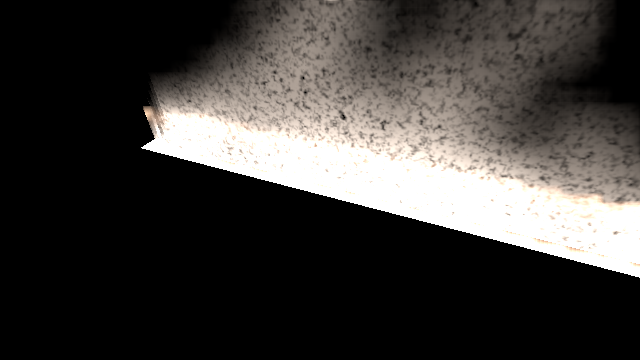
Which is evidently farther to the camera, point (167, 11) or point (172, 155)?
point (172, 155)

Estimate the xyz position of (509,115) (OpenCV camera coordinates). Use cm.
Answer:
(96.0, -32.7, 160.8)

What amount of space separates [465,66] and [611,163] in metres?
0.860

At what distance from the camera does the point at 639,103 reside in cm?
137.9

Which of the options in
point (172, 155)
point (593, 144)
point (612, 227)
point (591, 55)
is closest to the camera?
point (591, 55)

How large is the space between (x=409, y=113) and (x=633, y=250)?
4.786 feet

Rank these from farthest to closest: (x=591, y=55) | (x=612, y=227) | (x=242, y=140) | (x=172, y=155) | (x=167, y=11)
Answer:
1. (x=172, y=155)
2. (x=242, y=140)
3. (x=167, y=11)
4. (x=612, y=227)
5. (x=591, y=55)

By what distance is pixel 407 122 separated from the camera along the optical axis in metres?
1.841

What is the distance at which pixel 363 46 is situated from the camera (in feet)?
5.533

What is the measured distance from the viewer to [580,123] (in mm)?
1509

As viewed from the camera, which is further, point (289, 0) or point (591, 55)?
point (289, 0)

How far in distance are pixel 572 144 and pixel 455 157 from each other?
541mm

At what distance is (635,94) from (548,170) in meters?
0.476

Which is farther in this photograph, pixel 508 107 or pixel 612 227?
pixel 612 227

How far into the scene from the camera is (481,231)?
2.020m

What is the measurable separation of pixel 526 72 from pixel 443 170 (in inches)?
26.36

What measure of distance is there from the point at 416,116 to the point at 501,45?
0.516 meters

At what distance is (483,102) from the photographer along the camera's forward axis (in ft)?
5.314

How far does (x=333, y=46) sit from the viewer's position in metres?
1.748

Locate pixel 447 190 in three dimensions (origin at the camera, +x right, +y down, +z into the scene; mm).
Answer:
(805, 66, 2004)

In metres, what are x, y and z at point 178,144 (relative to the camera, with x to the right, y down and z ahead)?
(-1.238, -0.311, 2.777)

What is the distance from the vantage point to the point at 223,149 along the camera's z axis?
2.589 metres

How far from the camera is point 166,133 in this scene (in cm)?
275.2
